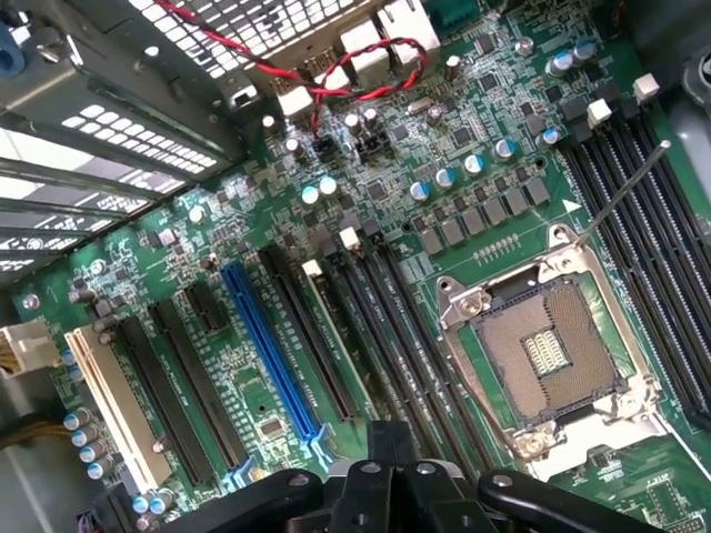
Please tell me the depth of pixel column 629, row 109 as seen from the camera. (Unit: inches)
around 6.9 inches

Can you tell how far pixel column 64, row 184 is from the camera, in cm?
around 15.3 centimetres

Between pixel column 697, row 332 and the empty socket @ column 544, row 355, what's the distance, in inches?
around 2.6 inches

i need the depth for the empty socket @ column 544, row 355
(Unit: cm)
around 20.3 centimetres

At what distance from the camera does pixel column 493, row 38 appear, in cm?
around 19.7 centimetres

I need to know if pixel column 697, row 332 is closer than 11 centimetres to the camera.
no

